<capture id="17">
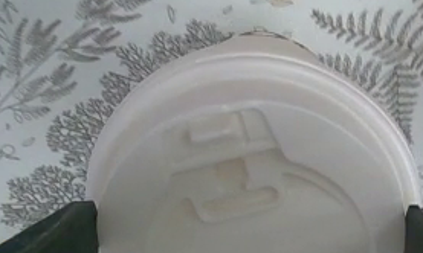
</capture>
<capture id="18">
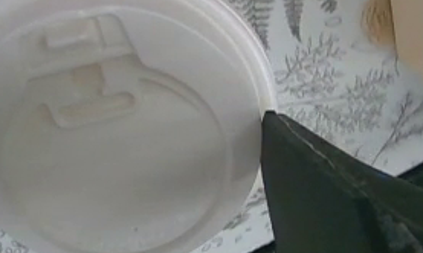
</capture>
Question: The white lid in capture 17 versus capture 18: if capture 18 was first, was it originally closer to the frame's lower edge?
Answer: no

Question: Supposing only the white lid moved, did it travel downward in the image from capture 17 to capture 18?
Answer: no

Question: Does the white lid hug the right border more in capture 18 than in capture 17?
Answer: no

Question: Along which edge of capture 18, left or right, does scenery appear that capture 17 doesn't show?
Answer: right

